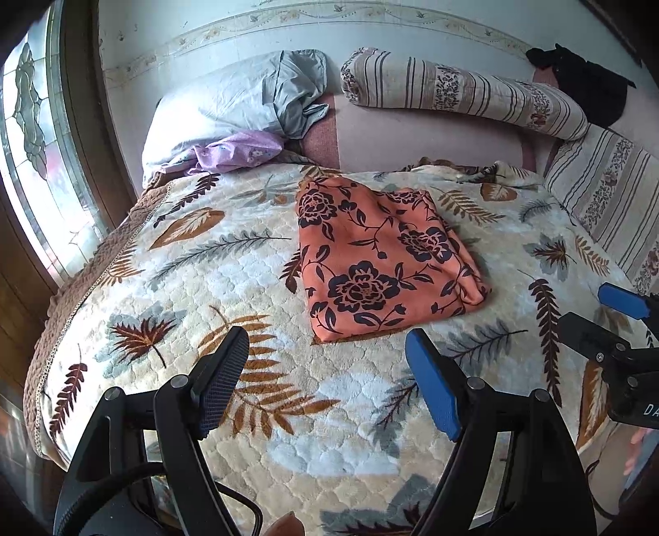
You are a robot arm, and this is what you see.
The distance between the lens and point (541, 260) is 36 cm.
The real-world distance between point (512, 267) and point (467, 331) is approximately 19 cm.
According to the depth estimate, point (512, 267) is 35 cm from the camera.
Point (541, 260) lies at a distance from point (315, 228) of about 44 cm.
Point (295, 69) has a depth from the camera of 62 cm.
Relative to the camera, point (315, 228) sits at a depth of 34 cm.
